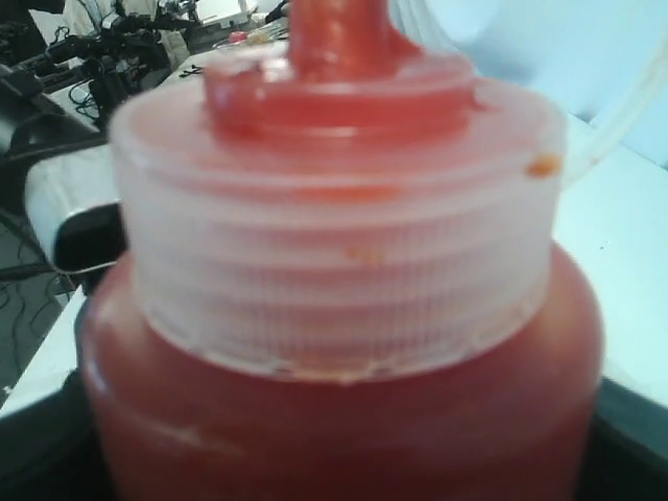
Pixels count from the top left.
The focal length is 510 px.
Tell me the distance from the camera to the point at (606, 236). Use centimeters. A rough figure will do. approx. 50 centimetres
Quick one: depth of the point at (574, 127), in centimeters? A rough figure will do. approx. 69 centimetres
What is the distance between the point at (457, 37) and the point at (75, 73), measured point to point, in centimeters? A rough figure will do. approx. 79 centimetres
Checking: how far is the point at (75, 73) from my camera right now, in centimeters? A rough figure will do. approx. 109 centimetres
Can you tell if the point at (650, 60) is closer to the camera than the point at (457, 37)? Yes or no? yes
Tell me how much more distant the point at (571, 235) is than the point at (660, 382). Use centimeters. A rough figure will do. approx. 16 centimetres
Please compute the straight-line distance between the point at (660, 382) and the point at (571, 235). Use centimeters. A rough figure will do. approx. 19 centimetres
